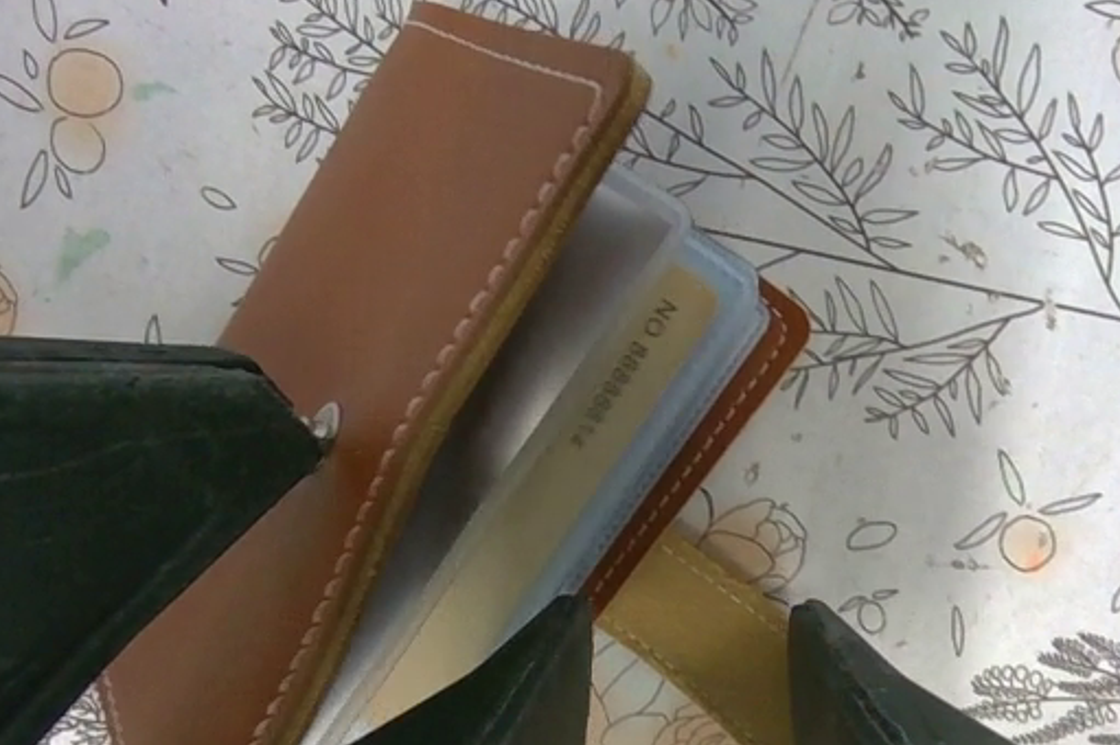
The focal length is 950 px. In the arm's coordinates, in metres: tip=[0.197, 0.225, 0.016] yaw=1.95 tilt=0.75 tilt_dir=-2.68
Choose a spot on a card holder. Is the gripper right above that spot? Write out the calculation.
Card holder: at (487, 128)
Where the gripper would land: (691, 613)
Error right in the picture ≈ -0.017 m
Error up in the picture ≈ 0.065 m
Picture right, in the arm's axes = (cos(yaw), sin(yaw)) = (cos(1.95), sin(1.95)) = (-0.370, 0.929)
Picture up, in the arm's axes = (-sin(yaw), cos(yaw)) = (-0.929, -0.370)
Move = error right × picture right + error up × picture up = -0.017 × (-0.370, 0.929) + 0.065 × (-0.929, -0.370) = (-0.054, -0.040) m
New position = tip + move = (0.197, 0.225) + (-0.054, -0.040) = (0.143, 0.185) m
Distance to move = √((-0.054)² + (-0.040)²) = 0.067 m
Lined up (within 0.02 m)? 0.067 ≥ 0.02, so no
